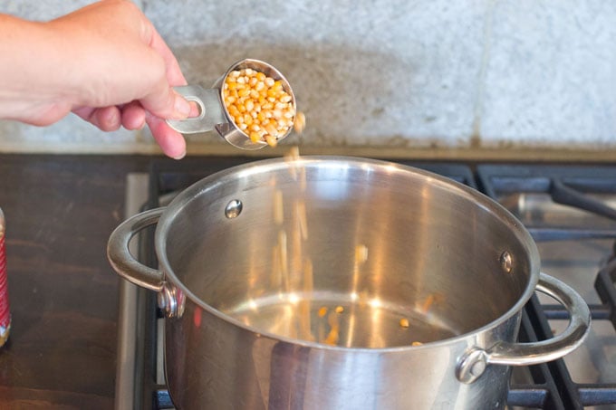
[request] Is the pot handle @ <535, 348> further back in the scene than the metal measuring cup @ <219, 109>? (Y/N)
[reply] N
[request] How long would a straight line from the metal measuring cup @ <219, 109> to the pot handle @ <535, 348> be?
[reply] about 271 mm
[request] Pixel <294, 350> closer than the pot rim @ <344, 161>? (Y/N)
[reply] Y
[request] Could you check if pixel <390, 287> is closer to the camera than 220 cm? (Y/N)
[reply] Y
